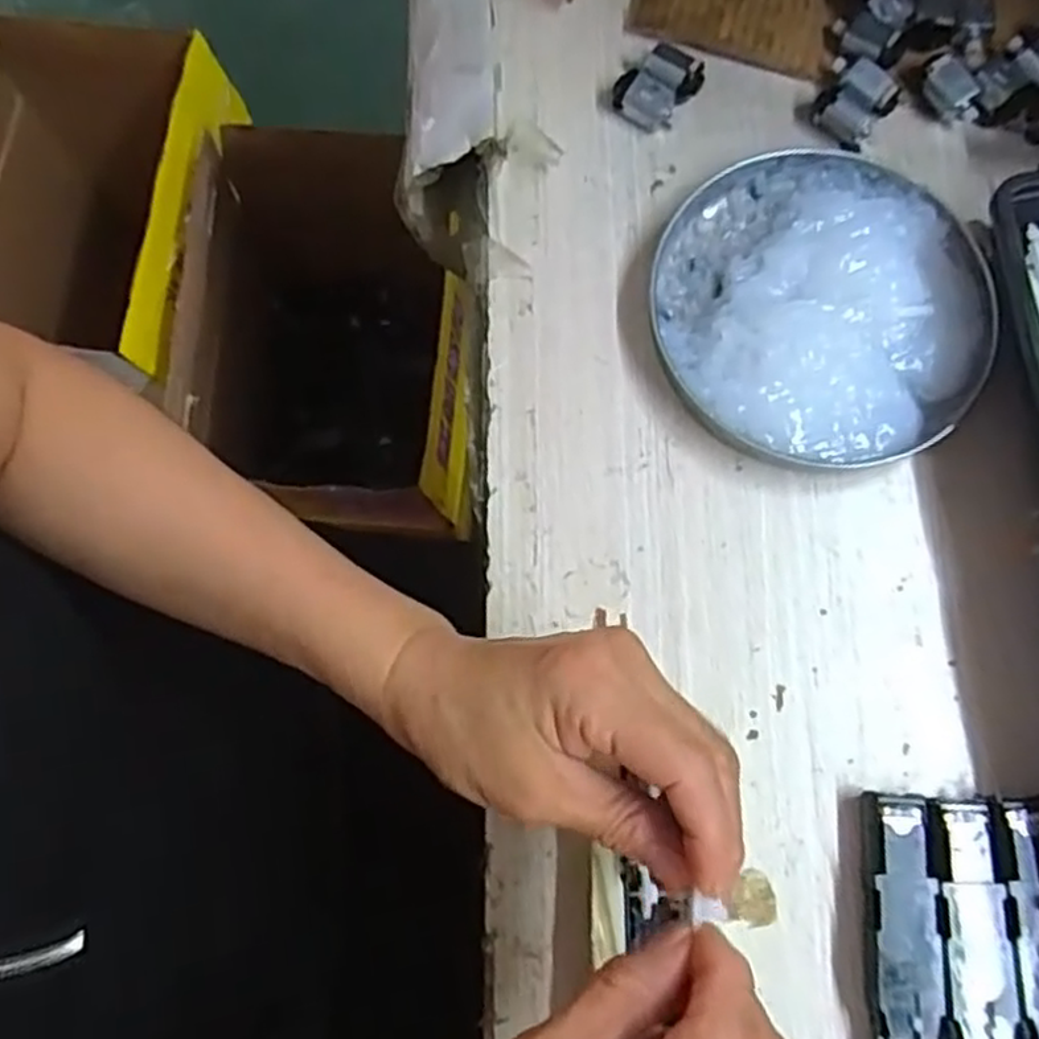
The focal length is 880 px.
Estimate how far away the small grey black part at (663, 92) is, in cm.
41.0
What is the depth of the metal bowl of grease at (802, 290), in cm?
37.6
